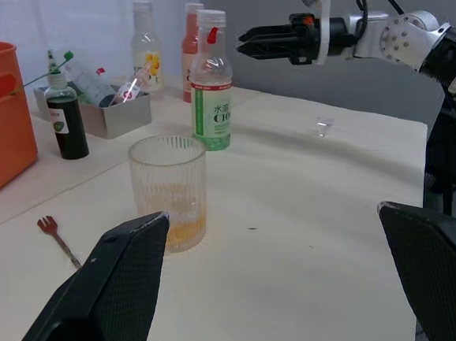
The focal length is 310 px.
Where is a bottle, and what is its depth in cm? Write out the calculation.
Position in the image: (211, 70)
Endpoints: (190, 79), (231, 80)
Apparent span = √((231 - 190)² + (80 - 79)²) = 41 px
Physical span ≈ 6.1 cm
Depth = focal length · physical span / apparent span = 310 · 6.1 / 41 = 46.1 cm
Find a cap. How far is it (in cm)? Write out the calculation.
Position in the image: (211, 19)
Endpoints: (197, 18), (225, 18)
Apparent span = 225 - 197 = 28 px
Physical span ≈ 3.7 cm
Depth = focal length · physical span / apparent span = 310 · 3.7 / 28 = 41.0 cm
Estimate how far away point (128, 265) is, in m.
0.07
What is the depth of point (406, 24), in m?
0.38
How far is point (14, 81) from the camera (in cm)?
37.1
